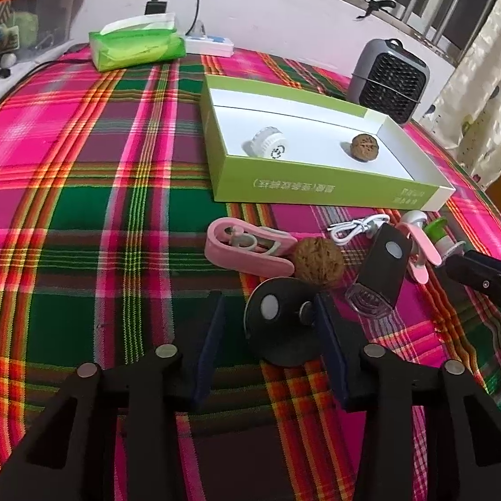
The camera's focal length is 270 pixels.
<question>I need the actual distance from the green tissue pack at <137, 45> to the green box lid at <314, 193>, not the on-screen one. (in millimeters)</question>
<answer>roughly 324 millimeters</answer>
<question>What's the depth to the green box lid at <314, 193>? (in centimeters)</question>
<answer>roughly 18.6 centimeters</answer>
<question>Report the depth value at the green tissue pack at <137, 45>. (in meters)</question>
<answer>roughly 0.279 meters</answer>
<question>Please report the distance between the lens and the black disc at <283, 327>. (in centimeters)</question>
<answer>roughly 11.1 centimeters</answer>
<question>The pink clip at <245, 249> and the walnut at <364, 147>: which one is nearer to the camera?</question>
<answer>the pink clip</answer>
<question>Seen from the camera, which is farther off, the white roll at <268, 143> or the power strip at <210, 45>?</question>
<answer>the power strip</answer>
